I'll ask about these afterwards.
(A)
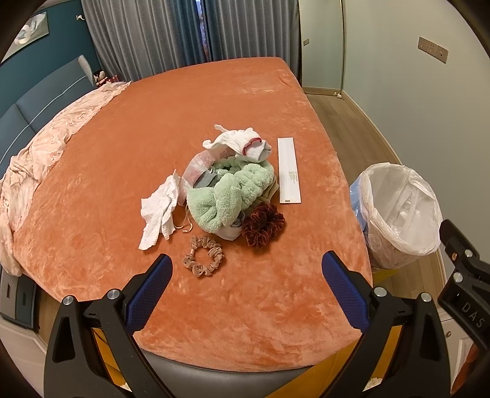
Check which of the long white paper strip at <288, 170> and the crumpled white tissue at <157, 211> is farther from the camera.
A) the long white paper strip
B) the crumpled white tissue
A
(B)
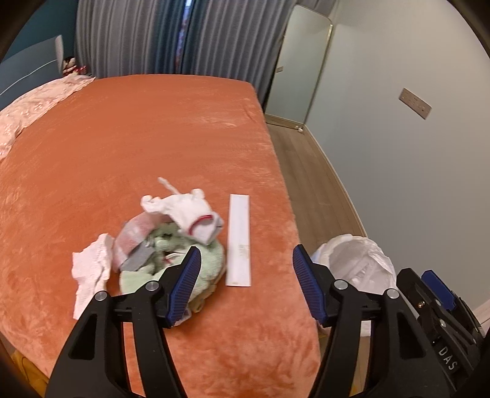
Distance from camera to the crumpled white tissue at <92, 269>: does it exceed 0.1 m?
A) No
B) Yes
B
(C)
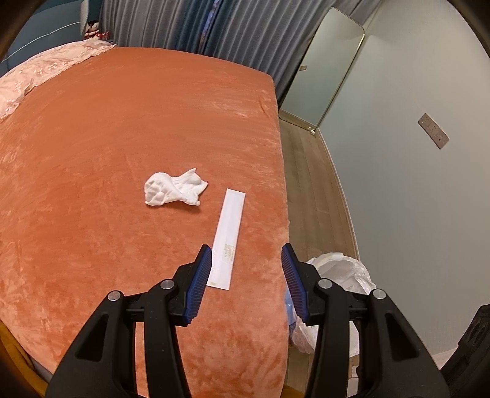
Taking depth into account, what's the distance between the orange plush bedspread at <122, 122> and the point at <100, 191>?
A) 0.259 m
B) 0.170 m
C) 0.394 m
A
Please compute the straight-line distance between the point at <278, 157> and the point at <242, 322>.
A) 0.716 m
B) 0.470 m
B
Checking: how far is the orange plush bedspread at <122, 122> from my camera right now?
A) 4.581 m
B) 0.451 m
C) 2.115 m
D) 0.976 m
B
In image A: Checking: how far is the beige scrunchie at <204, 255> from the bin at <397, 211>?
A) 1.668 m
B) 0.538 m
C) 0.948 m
B
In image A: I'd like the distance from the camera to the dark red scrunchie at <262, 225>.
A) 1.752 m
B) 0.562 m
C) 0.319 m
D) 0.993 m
C
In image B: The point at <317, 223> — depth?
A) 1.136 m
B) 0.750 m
A
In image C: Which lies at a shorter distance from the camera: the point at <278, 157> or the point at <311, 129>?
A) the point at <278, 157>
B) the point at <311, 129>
A
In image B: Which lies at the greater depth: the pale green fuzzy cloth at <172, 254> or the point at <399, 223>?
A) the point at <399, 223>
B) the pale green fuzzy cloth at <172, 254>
A
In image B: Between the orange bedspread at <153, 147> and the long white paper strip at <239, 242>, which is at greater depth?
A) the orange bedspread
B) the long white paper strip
A
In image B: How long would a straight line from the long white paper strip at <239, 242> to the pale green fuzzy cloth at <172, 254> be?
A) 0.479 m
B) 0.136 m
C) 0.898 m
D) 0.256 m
B
